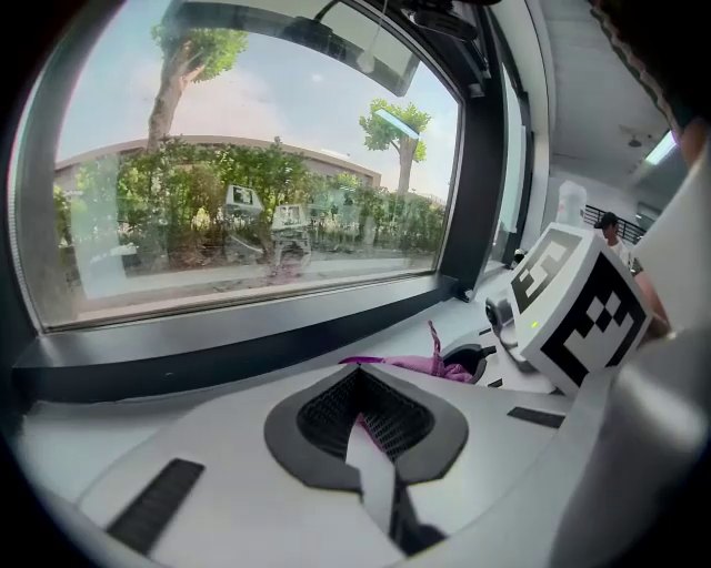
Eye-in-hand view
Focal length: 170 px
(1) Where in the image can you see a dark rail?
Solution: (223, 347)
(2) Which is the more distant of the surface at (222, 369) and the surface at (426, 173)?
Solution: surface at (426, 173)
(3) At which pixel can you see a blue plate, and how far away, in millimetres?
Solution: no blue plate in view
